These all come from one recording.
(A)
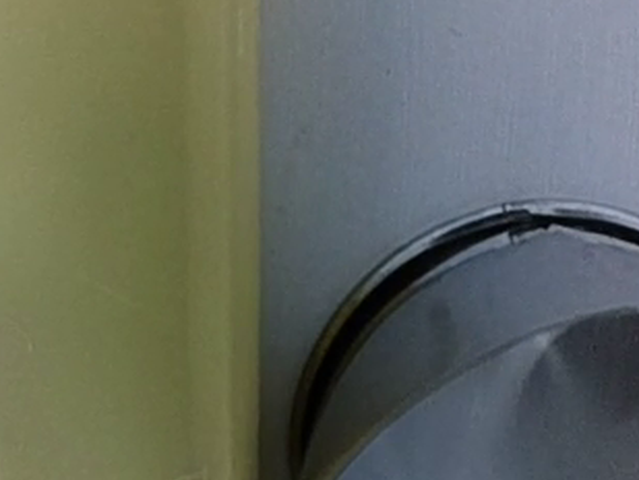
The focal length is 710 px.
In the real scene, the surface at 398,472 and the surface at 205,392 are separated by 25 mm, point to point.
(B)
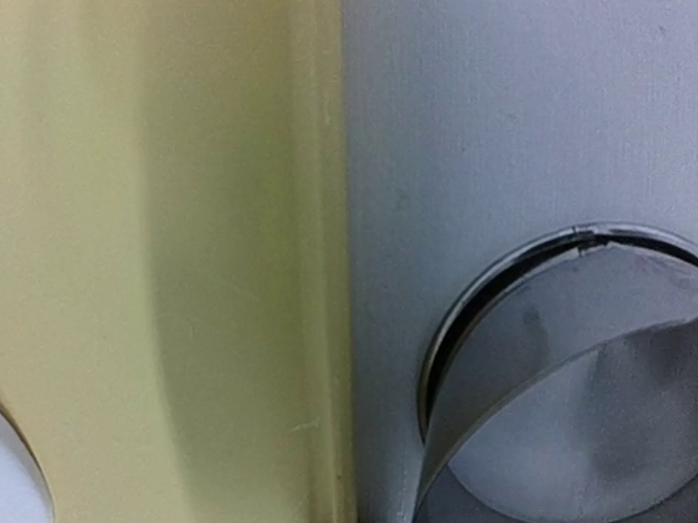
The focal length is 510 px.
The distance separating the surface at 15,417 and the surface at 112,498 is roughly 32 mm.
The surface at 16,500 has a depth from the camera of 113 mm.
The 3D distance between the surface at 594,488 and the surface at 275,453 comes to 60 mm.
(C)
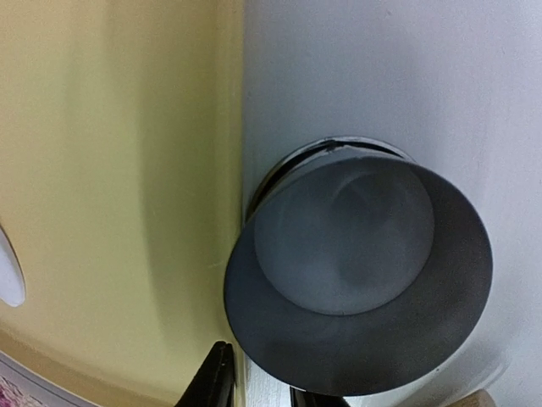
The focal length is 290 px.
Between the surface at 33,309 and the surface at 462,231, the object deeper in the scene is the surface at 33,309.
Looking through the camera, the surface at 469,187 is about 73 mm away.
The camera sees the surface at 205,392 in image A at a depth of 82 mm.
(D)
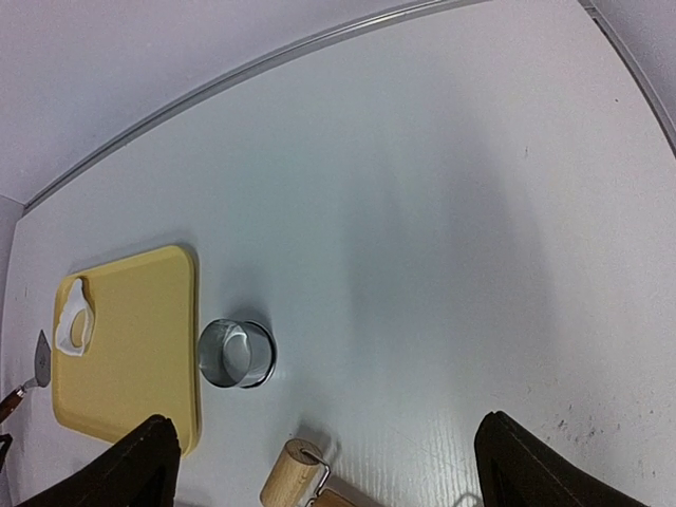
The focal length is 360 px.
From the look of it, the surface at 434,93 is 296 mm from the camera.
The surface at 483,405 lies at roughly 222 mm from the camera.
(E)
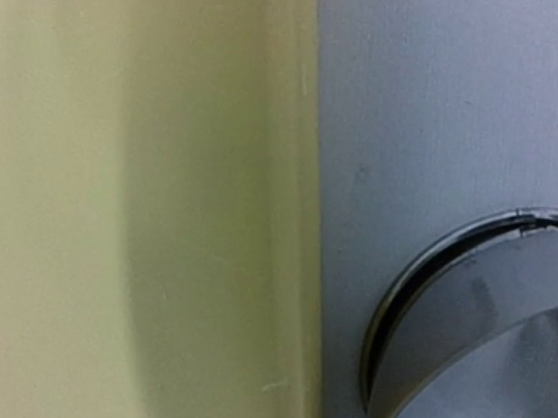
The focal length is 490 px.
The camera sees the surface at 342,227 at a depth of 76 mm.
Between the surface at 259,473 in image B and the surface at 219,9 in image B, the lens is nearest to the surface at 219,9 in image B.
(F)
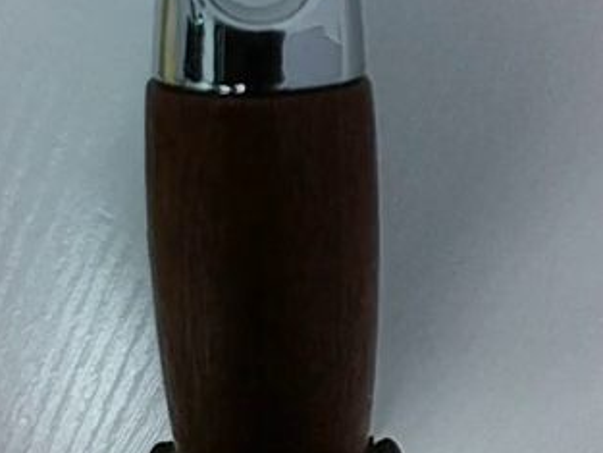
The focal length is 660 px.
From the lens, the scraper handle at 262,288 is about 65 mm away.
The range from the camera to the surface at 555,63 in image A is 74 mm.
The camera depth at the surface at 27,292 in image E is 94 mm.
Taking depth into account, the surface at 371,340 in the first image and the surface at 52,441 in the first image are 43 mm apart.
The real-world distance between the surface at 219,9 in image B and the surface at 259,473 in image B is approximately 82 mm.
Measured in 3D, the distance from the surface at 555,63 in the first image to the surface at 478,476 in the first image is 49 mm.
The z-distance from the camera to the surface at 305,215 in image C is 76 mm.
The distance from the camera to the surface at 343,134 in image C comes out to 76 mm.
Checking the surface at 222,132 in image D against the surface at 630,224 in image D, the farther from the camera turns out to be the surface at 222,132 in image D.
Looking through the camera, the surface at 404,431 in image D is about 238 mm away.
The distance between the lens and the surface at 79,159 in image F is 103 mm.
